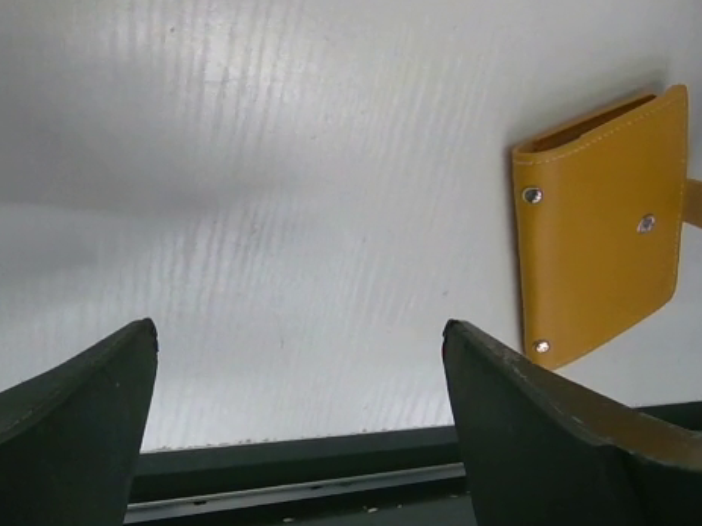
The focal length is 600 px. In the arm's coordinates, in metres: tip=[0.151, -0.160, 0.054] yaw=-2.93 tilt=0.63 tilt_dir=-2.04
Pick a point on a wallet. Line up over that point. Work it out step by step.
Wallet: at (607, 197)
Where the gripper would land: (229, 266)
Gap right in the picture ≈ 0.146 m
Gap up in the picture ≈ 0.009 m
Picture right, in the arm's axes = (cos(yaw), sin(yaw)) = (cos(-2.93), sin(-2.93)) = (-0.978, -0.210)
Picture up, in the arm's axes = (-sin(yaw), cos(yaw)) = (0.210, -0.978)
Move = gap right × picture right + gap up × picture up = 0.146 × (-0.978, -0.210) + 0.009 × (0.210, -0.978) = (-0.141, -0.039) m
Target = tip + move = (0.151, -0.160) + (-0.141, -0.039) = (0.010, -0.199) m
Length of the move = √((-0.141)² + (-0.039)²) = 0.146 m
Lined up to begin with (within 0.02 m)? 0.146 ≥ 0.02, so no
